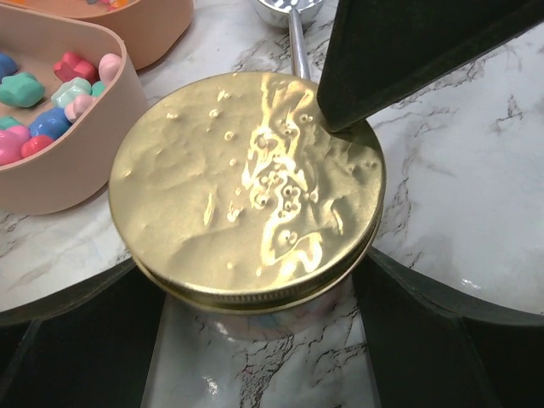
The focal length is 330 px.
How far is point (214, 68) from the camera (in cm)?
22.1
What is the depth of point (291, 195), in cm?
9.2
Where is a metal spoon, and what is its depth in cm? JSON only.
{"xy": [293, 14], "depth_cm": 20.3}
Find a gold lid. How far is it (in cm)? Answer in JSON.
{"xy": [242, 206], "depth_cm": 9.1}
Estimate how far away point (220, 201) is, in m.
0.09
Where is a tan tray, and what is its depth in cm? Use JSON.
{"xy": [49, 182], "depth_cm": 14.4}
